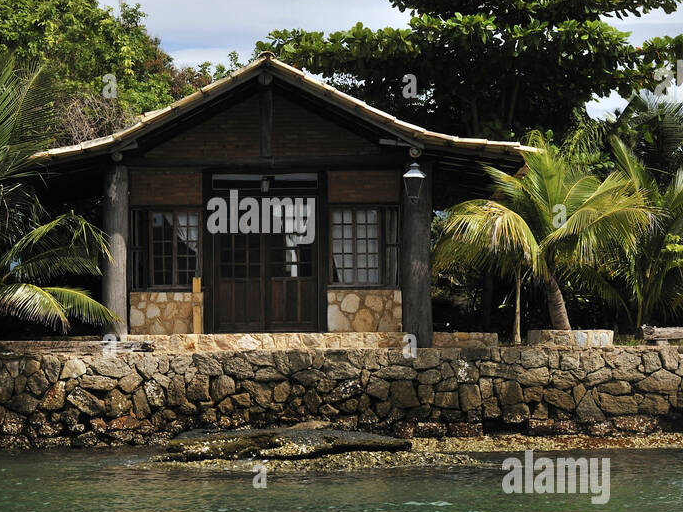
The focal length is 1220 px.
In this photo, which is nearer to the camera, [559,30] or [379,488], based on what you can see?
[379,488]

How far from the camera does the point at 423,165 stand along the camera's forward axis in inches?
799

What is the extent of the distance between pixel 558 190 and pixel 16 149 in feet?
28.1

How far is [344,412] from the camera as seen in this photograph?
60.8 ft

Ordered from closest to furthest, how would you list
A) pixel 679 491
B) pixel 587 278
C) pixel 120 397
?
pixel 679 491
pixel 120 397
pixel 587 278

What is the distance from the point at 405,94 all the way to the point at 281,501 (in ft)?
46.7

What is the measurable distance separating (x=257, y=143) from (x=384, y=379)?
177 inches

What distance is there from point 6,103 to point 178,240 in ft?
12.0

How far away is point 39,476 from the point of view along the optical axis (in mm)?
15317

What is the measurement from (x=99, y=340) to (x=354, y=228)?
4.76 m

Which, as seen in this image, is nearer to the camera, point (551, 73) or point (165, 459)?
point (165, 459)

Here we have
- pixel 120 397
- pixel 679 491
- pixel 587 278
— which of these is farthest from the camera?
pixel 587 278

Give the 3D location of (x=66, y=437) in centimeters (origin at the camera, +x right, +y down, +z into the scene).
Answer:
(-413, 273, 1819)

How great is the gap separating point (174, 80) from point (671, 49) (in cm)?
1712

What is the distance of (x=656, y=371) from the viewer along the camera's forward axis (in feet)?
62.4

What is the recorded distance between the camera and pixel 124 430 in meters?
18.3

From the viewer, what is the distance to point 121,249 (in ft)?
63.1

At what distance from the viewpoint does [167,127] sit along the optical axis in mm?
19623

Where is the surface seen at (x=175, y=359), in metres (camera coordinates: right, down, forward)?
(-2.52, 1.58, 18.50)

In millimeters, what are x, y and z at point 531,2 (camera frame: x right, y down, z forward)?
(3809, -5099, 24981)

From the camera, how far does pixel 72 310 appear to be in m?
18.6

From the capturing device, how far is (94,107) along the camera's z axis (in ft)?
83.0

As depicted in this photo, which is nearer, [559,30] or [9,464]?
[9,464]
